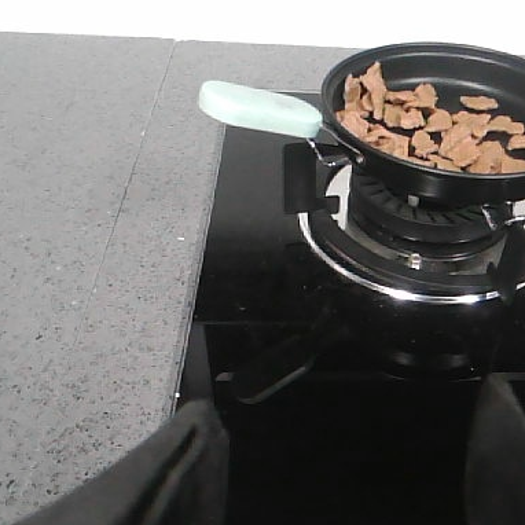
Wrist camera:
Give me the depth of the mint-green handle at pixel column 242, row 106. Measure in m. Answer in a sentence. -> The mint-green handle at pixel column 242, row 106 has a depth from the camera of 0.322 m.
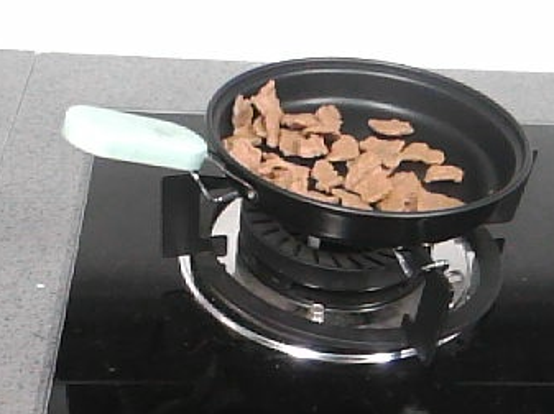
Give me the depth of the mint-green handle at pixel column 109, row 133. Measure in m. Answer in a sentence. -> The mint-green handle at pixel column 109, row 133 has a depth from the camera of 0.330 m.
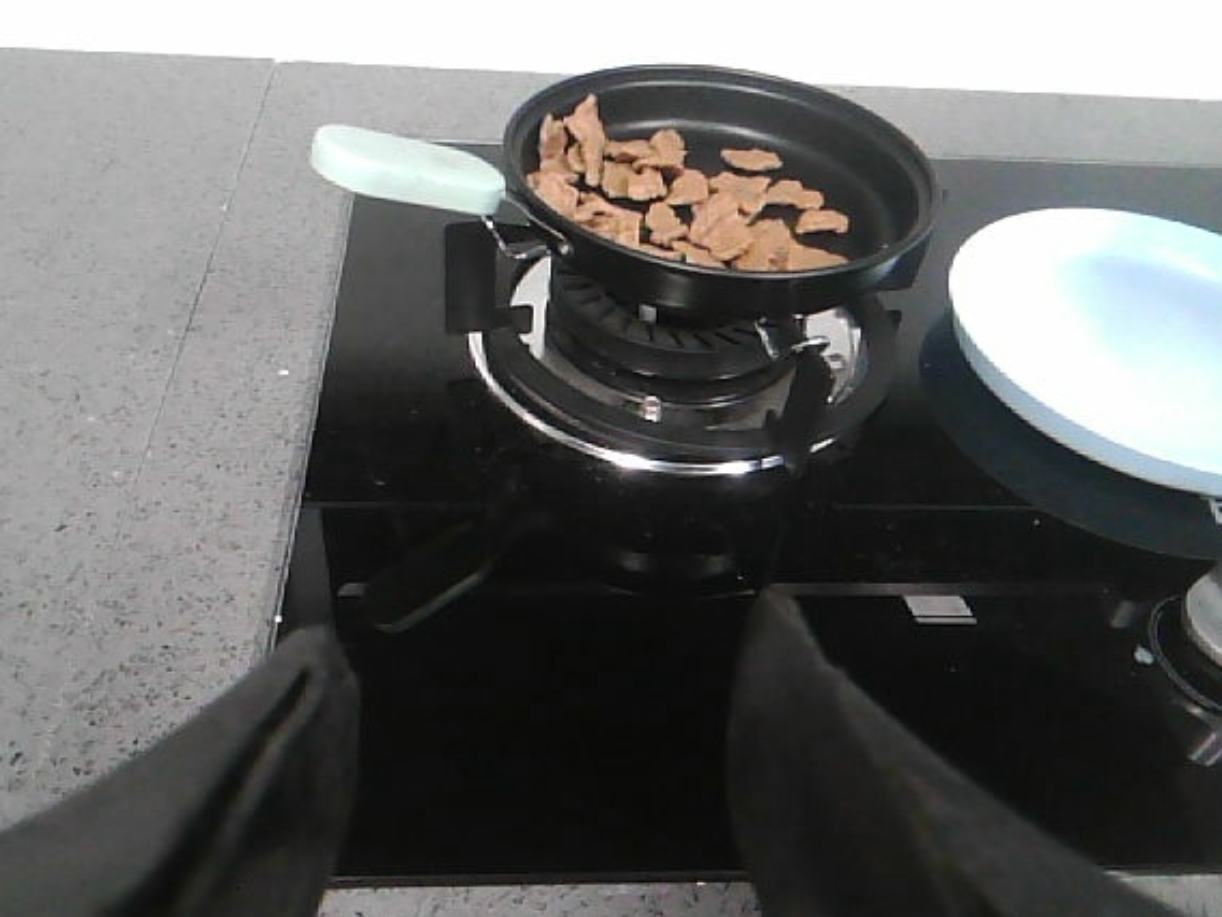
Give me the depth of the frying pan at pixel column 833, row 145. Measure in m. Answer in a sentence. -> The frying pan at pixel column 833, row 145 has a depth from the camera of 0.445 m.
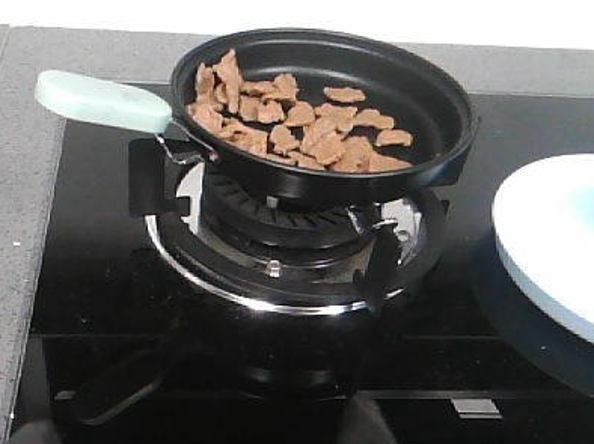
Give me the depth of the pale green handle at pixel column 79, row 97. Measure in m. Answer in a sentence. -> The pale green handle at pixel column 79, row 97 has a depth from the camera of 0.320 m.
